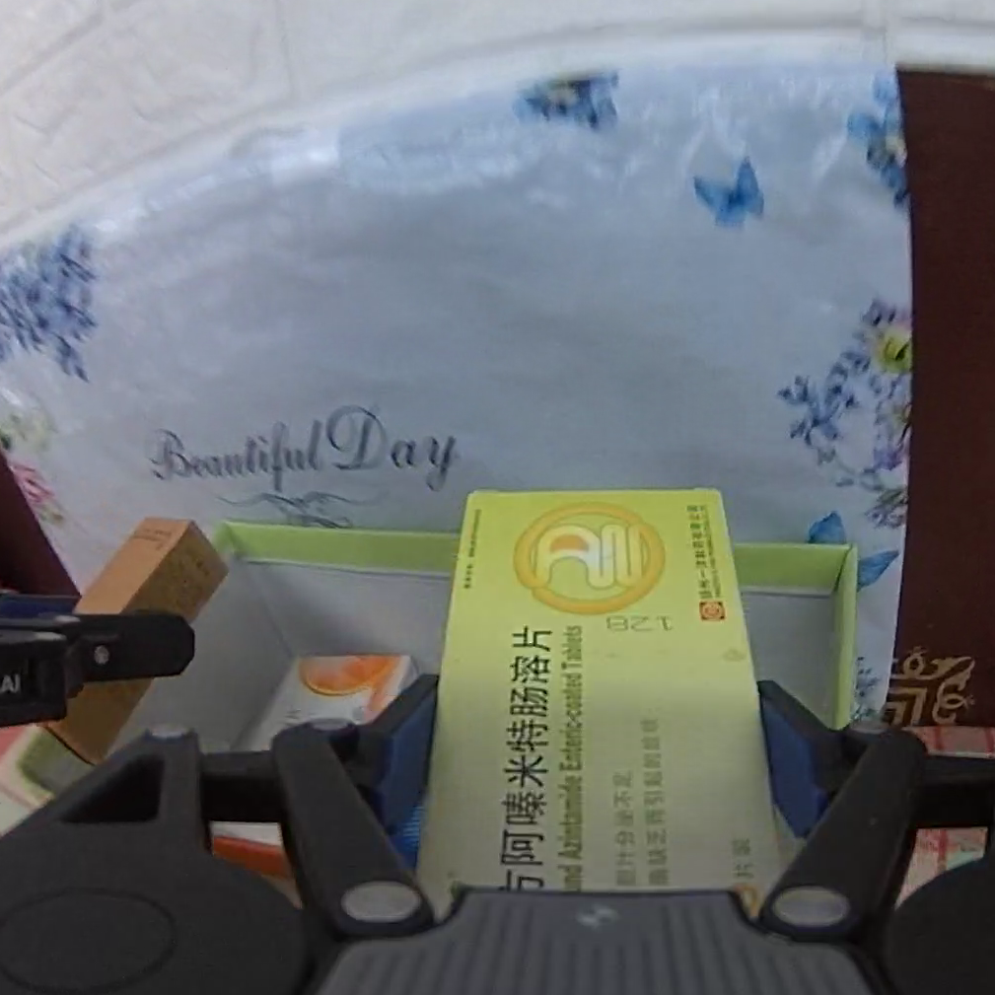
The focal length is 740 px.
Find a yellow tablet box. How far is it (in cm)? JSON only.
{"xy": [601, 731], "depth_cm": 12.7}
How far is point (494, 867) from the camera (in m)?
0.109
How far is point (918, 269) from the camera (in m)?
0.186
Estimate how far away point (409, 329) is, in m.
0.236
